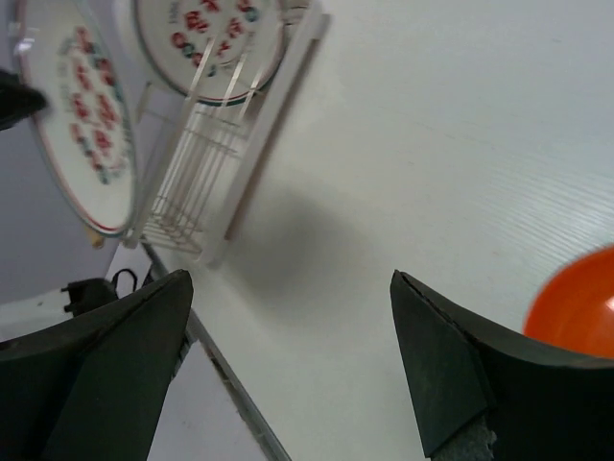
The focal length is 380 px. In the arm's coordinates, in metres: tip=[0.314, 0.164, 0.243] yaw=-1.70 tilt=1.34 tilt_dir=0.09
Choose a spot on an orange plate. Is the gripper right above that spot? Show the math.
Orange plate: at (570, 317)
Going straight down, the gripper lands at: (484, 331)
Offset right in the picture ≈ 0.063 m
Offset up in the picture ≈ 0.004 m
Picture right, in the arm's axes = (cos(yaw), sin(yaw)) = (cos(-1.70), sin(-1.70)) = (-0.129, -0.992)
Picture up, in the arm's axes = (-sin(yaw), cos(yaw)) = (0.992, -0.129)
Move = offset right * picture right + offset up * picture up = 0.063 * (-0.129, -0.992) + 0.004 * (0.992, -0.129) = (-0.004, -0.063) m
Target = tip + move = (0.314, 0.164) + (-0.004, -0.063) = (0.310, 0.101) m
Length of the move = sqrt((-0.004)^2 + (-0.063)^2) = 0.063 m
Lined up (within 0.02 m)? 0.063 >= 0.02, so no
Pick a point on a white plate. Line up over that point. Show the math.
White plate: at (167, 34)
Going straight down, the gripper lands at: (484, 331)
Offset right in the picture ≈ -0.253 m
Offset up in the picture ≈ 0.354 m
Picture right, in the arm's axes = (cos(yaw), sin(yaw)) = (cos(-1.70), sin(-1.70)) = (-0.129, -0.992)
Picture up, in the arm's axes = (-sin(yaw), cos(yaw)) = (0.992, -0.129)
Move = offset right * picture right + offset up * picture up = -0.253 * (-0.129, -0.992) + 0.354 * (0.992, -0.129) = (0.384, 0.205) m
Target = tip + move = (0.314, 0.164) + (0.384, 0.205) = (0.698, 0.369) m
Length of the move = sqrt(0.384^2 + 0.205^2) = 0.435 m
Already lined up (within 0.02 m)? 0.435 >= 0.02, so no
